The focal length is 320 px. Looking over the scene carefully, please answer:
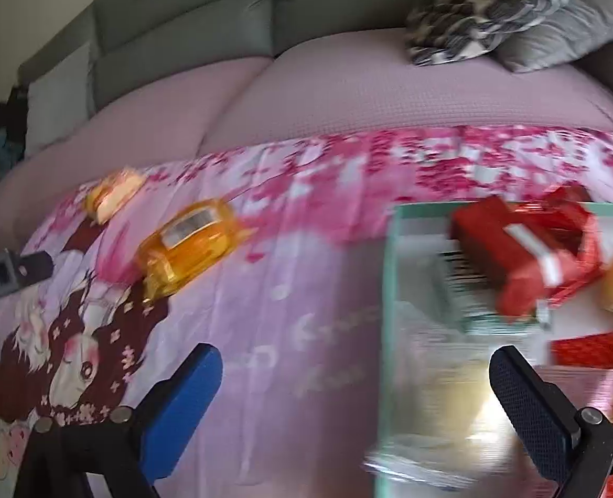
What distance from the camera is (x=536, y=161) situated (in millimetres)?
261

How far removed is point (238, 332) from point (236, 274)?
5.3cm

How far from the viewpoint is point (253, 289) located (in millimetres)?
245

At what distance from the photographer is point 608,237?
0.596ft

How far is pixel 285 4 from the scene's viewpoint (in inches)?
29.00

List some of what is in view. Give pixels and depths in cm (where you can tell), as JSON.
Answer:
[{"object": "red packet", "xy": [526, 249], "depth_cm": 14.6}, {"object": "orange snack packet", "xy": [189, 239], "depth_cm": 24.8}, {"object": "clear bag", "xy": [446, 416]}, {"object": "smaller yellow-orange packet", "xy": [114, 192], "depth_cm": 36.0}, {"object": "pink cartoon cloth", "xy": [294, 291], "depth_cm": 23.4}, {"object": "pale green tray", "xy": [386, 301], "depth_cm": 17.7}]

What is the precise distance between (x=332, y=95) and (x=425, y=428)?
17.13 inches

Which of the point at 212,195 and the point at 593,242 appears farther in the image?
the point at 212,195

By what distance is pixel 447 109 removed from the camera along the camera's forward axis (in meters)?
0.353

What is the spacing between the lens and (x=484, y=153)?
28.5 centimetres

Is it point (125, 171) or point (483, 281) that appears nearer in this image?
point (483, 281)

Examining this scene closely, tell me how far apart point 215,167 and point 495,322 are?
0.342 meters

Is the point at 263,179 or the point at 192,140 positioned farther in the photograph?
the point at 192,140

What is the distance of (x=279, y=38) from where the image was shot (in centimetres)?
80.6

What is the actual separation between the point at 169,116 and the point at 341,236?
549 millimetres

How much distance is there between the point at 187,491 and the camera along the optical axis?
0.505 ft

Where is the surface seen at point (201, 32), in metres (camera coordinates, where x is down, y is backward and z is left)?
(-0.665, -0.803, 0.354)

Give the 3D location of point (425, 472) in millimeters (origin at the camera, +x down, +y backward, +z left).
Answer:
(104, -116, -51)
